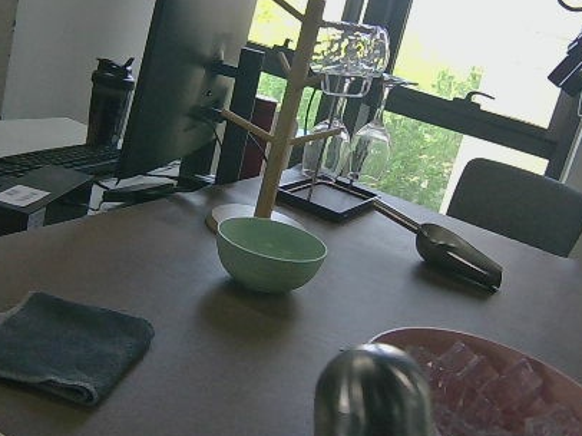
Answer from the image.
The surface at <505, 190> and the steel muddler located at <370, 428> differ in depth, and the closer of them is the steel muddler located at <370, 428>.
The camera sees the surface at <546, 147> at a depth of 2.58 m.
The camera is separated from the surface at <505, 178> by 2.20 m.
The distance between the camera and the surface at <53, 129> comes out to 1.61 m.
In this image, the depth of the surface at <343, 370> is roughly 0.15 m.
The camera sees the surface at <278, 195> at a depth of 1.15 m.
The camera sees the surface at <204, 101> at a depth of 1.18 m.
